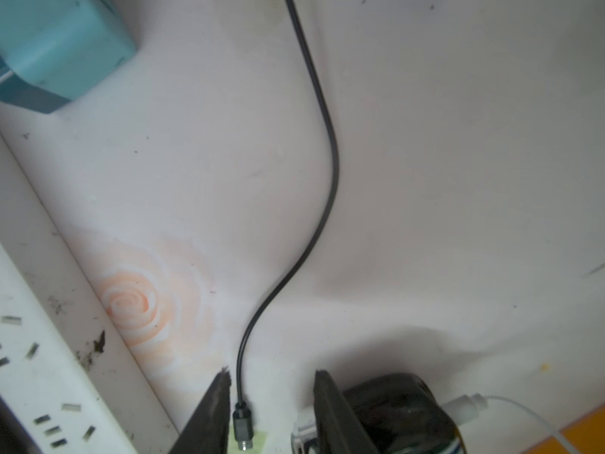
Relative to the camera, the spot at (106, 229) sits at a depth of 4 inches.
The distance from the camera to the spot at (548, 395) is 6 inches.
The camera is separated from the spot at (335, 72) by 4 inches.
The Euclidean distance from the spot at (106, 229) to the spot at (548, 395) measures 10 inches.
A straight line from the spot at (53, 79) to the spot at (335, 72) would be 4 inches long.
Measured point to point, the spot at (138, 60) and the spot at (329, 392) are 5 inches apart.
